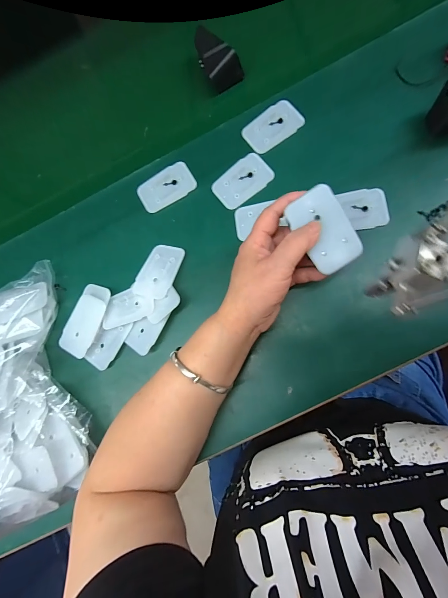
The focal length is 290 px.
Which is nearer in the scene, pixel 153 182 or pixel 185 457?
pixel 185 457

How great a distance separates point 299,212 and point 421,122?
22.2 cm

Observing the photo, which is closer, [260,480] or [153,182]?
[260,480]

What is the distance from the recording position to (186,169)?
14.13 inches

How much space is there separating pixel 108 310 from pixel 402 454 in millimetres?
319

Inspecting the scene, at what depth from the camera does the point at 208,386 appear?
0.838ft

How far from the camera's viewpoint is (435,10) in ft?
1.15

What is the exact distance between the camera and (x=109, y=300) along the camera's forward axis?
1.111 feet

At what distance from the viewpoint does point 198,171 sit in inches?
14.05

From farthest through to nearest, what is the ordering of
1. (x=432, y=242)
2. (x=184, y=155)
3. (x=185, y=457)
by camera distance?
(x=184, y=155) → (x=185, y=457) → (x=432, y=242)

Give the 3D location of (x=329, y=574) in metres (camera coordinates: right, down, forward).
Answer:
(0.064, 0.167, 0.175)

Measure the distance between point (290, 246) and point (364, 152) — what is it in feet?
0.69

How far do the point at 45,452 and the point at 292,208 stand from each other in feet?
1.08

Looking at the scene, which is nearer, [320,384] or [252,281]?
[252,281]

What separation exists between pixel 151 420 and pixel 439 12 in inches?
22.04

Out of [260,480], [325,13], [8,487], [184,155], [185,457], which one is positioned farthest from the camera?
[325,13]

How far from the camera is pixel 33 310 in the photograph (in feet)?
1.09

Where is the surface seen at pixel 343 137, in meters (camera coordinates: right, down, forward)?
(0.144, -0.195, 0.349)

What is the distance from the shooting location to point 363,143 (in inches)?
13.56

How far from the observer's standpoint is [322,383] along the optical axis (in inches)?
12.51

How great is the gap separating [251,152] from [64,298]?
29.0cm

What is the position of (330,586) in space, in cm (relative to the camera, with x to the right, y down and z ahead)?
(6.3, 16.9, 17.0)

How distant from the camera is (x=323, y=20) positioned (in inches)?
17.34
